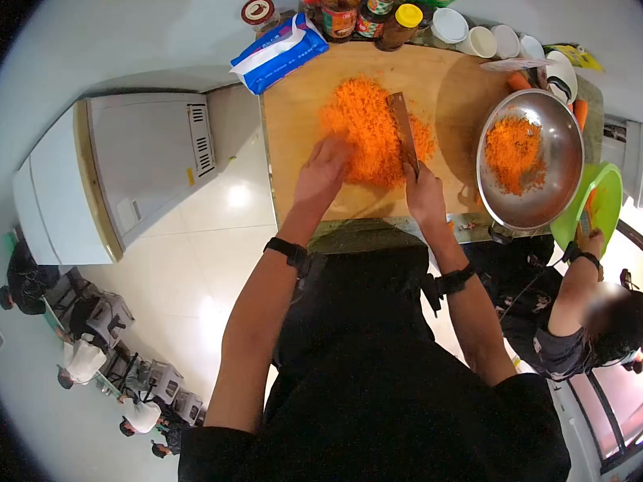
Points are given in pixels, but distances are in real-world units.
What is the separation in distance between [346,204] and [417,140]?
0.224 metres

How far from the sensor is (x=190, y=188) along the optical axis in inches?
38.14

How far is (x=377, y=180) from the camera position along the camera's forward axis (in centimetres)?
52.5

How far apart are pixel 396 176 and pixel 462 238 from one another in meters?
0.312

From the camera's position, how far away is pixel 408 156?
0.454m

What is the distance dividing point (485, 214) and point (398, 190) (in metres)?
0.284

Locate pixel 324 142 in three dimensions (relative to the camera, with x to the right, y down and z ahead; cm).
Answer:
(0.4, -18.6, 44.3)

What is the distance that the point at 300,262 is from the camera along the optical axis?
395mm

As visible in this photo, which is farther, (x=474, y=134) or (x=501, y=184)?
(x=501, y=184)

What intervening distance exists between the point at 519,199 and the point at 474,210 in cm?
15.1

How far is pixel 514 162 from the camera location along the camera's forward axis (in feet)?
1.556

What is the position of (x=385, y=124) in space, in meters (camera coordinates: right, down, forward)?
(0.129, -0.243, 0.462)

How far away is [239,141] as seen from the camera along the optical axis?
1.213 metres

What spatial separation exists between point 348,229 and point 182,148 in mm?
828

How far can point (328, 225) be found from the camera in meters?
0.614

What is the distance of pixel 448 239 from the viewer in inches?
15.85

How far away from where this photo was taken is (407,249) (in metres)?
0.610

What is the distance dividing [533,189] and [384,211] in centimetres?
45.3

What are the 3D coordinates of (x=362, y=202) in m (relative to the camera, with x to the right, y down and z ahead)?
(0.096, -0.091, 0.573)
